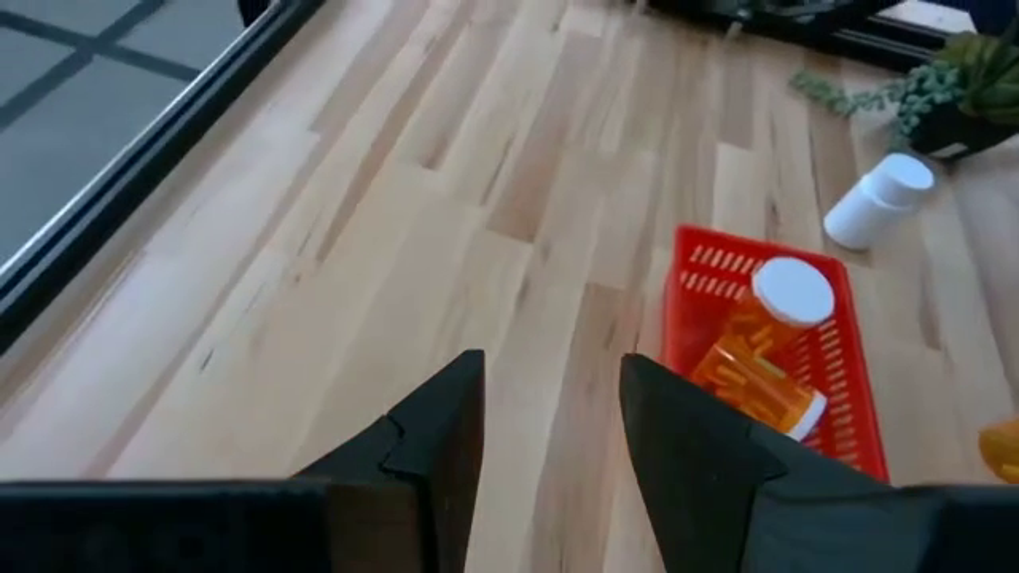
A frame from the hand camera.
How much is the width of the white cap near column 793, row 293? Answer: Measured across, the white cap near column 793, row 293 comes to 1.8 inches.
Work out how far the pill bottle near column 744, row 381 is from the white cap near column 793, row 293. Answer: As the crow flies, the pill bottle near column 744, row 381 to the white cap near column 793, row 293 is 2.3 inches.
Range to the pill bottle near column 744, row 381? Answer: In this image, the depth of the pill bottle near column 744, row 381 is roughly 11.9 inches.
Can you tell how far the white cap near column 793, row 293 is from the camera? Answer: The photo places the white cap near column 793, row 293 at a depth of 11.8 inches.
